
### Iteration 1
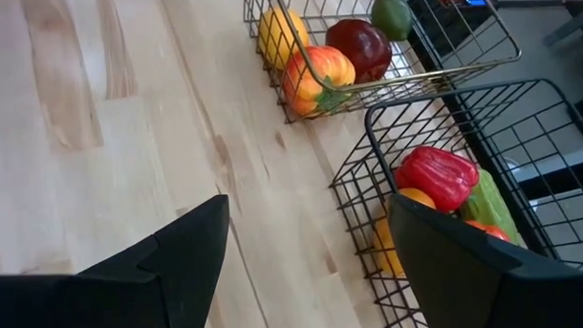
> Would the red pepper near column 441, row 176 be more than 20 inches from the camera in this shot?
No
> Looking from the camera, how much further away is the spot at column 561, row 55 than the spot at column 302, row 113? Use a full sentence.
The offset in depth of the spot at column 561, row 55 relative to the spot at column 302, row 113 is 78.3 inches.
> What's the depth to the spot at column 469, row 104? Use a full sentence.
Relative to the camera, the spot at column 469, row 104 sits at a depth of 18.3 inches.
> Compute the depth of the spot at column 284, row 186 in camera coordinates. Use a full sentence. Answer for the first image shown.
Looking through the camera, the spot at column 284, row 186 is about 13.2 inches away.
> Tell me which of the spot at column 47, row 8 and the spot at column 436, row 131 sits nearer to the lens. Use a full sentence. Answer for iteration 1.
The nearer to the camera, of the spot at column 47, row 8 and the spot at column 436, row 131, is the spot at column 47, row 8.

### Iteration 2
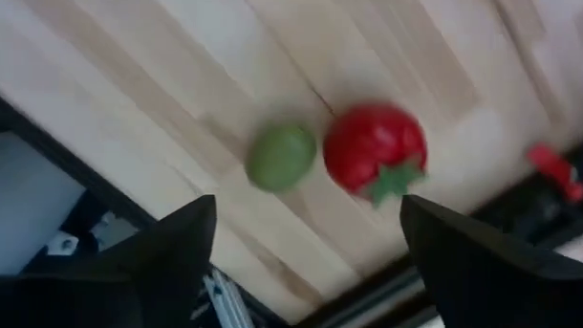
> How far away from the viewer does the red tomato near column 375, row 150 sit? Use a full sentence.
The depth of the red tomato near column 375, row 150 is 7.8 inches.
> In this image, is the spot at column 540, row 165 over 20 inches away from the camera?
No
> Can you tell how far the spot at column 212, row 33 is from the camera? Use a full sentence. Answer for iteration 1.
The estimated depth of the spot at column 212, row 33 from the camera is 14.9 inches.
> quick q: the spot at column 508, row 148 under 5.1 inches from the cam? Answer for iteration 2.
No

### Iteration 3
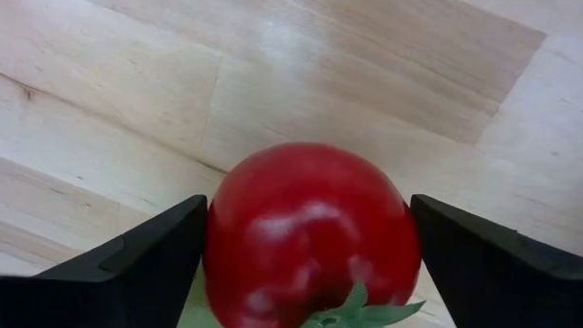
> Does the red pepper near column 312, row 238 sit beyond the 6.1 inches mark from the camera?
No

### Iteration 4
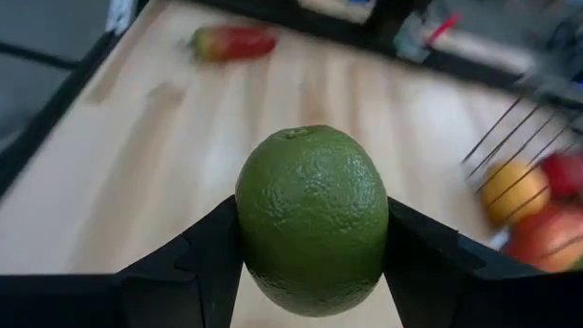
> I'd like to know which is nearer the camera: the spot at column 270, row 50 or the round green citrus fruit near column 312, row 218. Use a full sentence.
Measured from the camera, the closer of the spot at column 270, row 50 and the round green citrus fruit near column 312, row 218 is the round green citrus fruit near column 312, row 218.
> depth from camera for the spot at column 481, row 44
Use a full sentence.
In camera coordinates, the spot at column 481, row 44 has a depth of 26.4 inches.

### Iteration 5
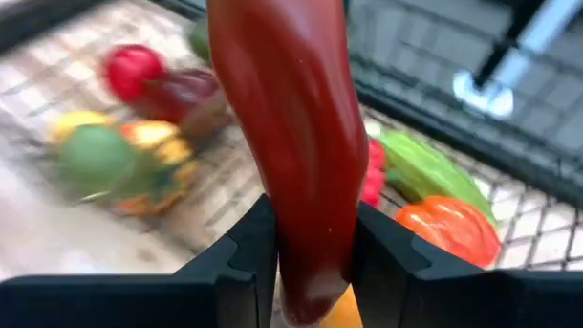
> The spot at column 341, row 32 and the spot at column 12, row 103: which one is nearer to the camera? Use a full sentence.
Comparing the spot at column 341, row 32 with the spot at column 12, row 103, the nearer to the camera is the spot at column 341, row 32.
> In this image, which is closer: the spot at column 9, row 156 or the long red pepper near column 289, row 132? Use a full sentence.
Between the spot at column 9, row 156 and the long red pepper near column 289, row 132, the one that comes first in depth is the long red pepper near column 289, row 132.
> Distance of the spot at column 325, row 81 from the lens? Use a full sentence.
The distance between the lens and the spot at column 325, row 81 is 2.7 inches.
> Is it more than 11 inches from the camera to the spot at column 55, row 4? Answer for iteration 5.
Yes
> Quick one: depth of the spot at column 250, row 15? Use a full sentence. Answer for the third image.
The distance between the lens and the spot at column 250, row 15 is 4.4 inches.
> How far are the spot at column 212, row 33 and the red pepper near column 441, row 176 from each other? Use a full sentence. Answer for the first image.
Going straight from the spot at column 212, row 33 to the red pepper near column 441, row 176 covers 12.3 inches.
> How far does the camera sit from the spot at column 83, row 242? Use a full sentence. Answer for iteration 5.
The depth of the spot at column 83, row 242 is 11.1 inches.
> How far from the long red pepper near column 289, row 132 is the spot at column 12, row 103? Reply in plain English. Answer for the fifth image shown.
Straight-line distance, the spot at column 12, row 103 to the long red pepper near column 289, row 132: 18.3 inches.
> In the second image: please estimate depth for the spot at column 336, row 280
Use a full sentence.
Along the camera's viewing axis, the spot at column 336, row 280 is 12.4 inches out.
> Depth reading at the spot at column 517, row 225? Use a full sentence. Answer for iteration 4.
The camera is separated from the spot at column 517, row 225 by 12.9 inches.
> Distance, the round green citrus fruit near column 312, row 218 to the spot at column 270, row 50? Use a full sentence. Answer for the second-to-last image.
A straight line from the round green citrus fruit near column 312, row 218 to the spot at column 270, row 50 would be 15.8 inches long.
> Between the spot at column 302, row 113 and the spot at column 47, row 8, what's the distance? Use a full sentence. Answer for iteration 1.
The straight-line distance between the spot at column 302, row 113 and the spot at column 47, row 8 is 11.5 inches.
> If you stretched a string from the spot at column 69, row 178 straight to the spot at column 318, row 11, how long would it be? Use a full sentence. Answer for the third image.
The direct distance between the spot at column 69, row 178 and the spot at column 318, row 11 works out to 5.8 inches.
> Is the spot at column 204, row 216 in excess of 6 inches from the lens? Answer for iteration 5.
Yes
